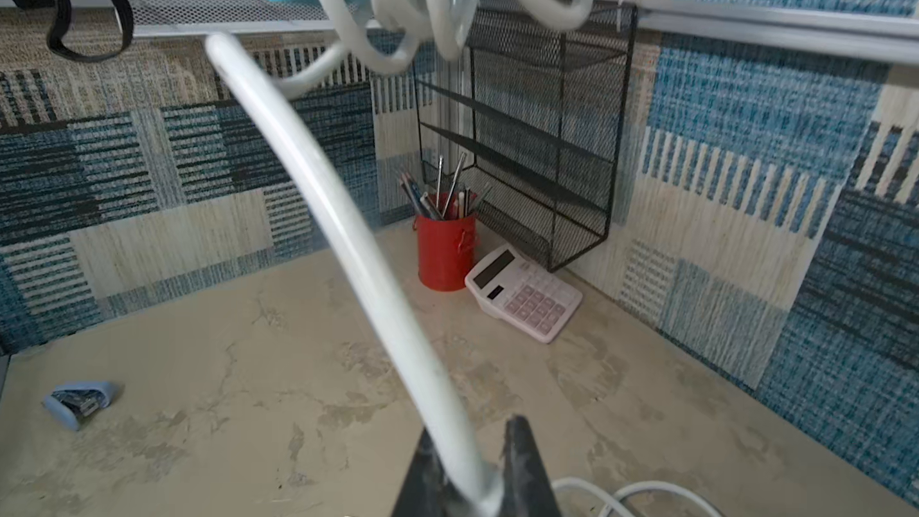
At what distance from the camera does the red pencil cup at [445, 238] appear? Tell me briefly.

The distance from the camera to the red pencil cup at [445, 238] is 627 millimetres.

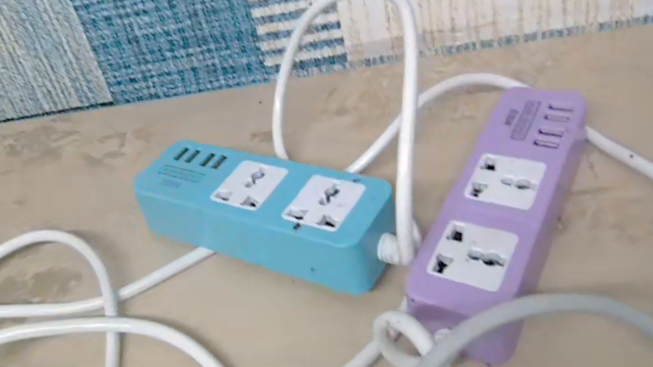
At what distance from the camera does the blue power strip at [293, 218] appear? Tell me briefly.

The distance from the camera to the blue power strip at [293, 218] is 326 millimetres.

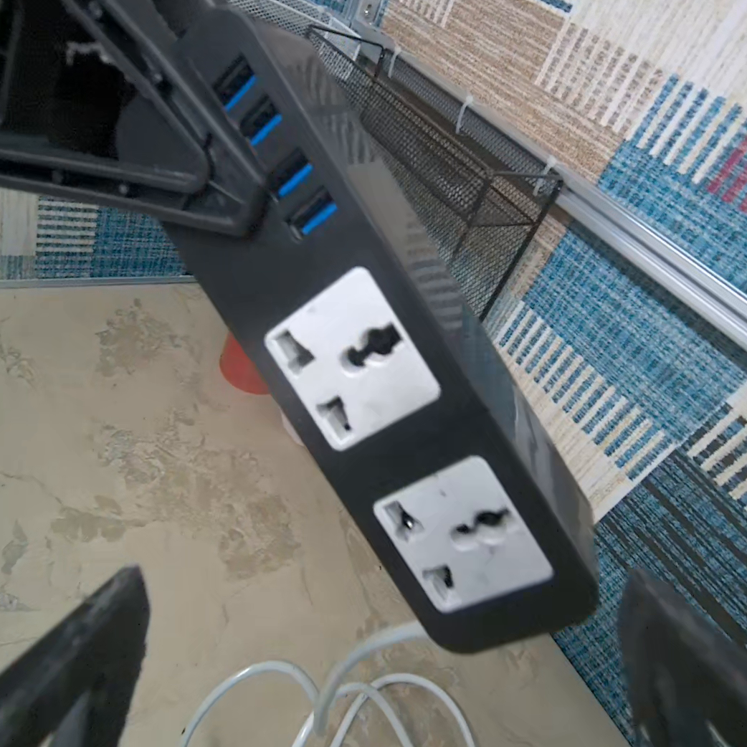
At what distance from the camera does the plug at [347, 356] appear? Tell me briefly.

The distance from the camera to the plug at [347, 356] is 122 millimetres.

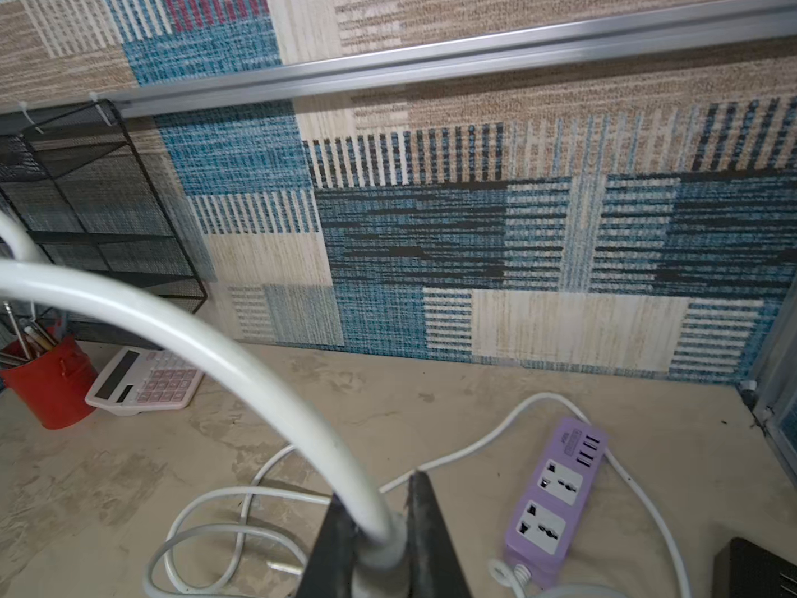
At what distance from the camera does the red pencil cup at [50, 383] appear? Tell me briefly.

The distance from the camera to the red pencil cup at [50, 383] is 540 millimetres.

